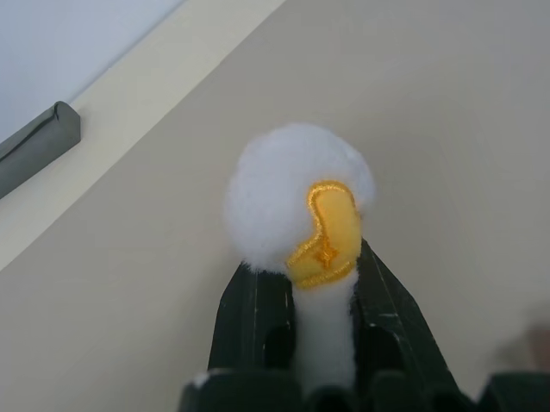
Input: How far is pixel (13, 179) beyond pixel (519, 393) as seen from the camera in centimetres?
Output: Just about 29.1 cm.
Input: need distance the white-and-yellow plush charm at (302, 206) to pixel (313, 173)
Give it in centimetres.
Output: approx 0.9 cm
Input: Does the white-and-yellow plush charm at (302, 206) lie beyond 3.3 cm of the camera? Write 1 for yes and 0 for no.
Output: 1
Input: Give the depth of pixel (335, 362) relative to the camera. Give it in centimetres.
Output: Maybe 6.3 cm.
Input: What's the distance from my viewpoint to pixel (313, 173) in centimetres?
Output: Close to 6.9 cm.
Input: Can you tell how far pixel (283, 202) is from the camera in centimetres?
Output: 6.5 cm or so.
